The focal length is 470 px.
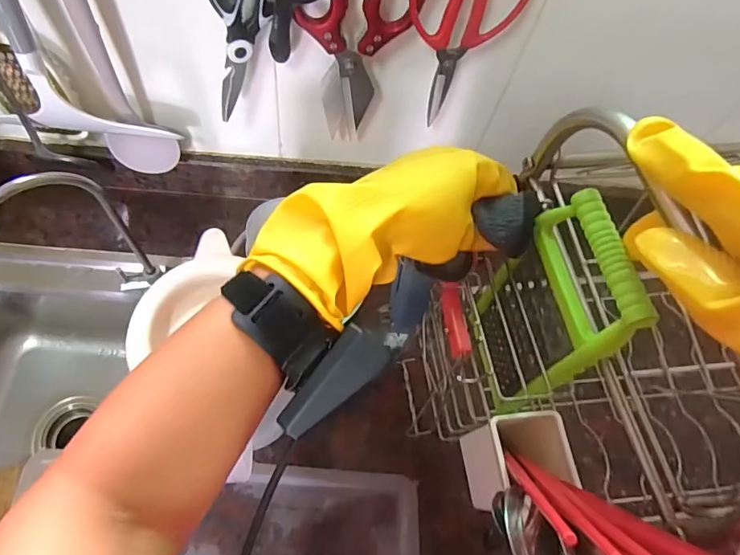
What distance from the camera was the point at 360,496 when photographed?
51.1cm

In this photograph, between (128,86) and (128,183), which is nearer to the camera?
(128,86)

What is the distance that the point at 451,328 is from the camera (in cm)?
34.9

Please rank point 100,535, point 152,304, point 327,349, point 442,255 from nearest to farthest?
1. point 100,535
2. point 327,349
3. point 442,255
4. point 152,304

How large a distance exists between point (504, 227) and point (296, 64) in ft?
1.006

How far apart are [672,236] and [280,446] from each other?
0.433 meters

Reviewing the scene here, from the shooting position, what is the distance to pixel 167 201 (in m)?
0.633

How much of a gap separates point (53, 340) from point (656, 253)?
0.794m

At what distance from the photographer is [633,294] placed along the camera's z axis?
26.4 cm

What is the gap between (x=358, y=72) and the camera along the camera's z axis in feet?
1.519

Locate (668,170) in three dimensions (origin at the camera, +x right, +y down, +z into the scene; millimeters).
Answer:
(130, -48, 222)

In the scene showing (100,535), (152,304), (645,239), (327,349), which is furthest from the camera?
(152,304)

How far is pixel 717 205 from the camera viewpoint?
0.202 meters

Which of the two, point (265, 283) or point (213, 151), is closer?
point (265, 283)

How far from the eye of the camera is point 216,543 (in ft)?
1.551

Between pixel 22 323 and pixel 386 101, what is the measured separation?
2.009ft

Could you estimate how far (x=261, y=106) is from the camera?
0.541 meters

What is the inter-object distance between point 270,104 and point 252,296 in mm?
367

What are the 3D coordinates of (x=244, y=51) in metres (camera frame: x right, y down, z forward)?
(-0.122, -0.217, 0.432)

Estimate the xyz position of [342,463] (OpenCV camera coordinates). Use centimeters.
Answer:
(-3.4, 20.4, 52.4)

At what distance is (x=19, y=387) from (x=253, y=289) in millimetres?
644

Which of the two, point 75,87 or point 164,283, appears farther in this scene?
point 75,87

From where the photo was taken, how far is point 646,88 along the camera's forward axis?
1.870 ft
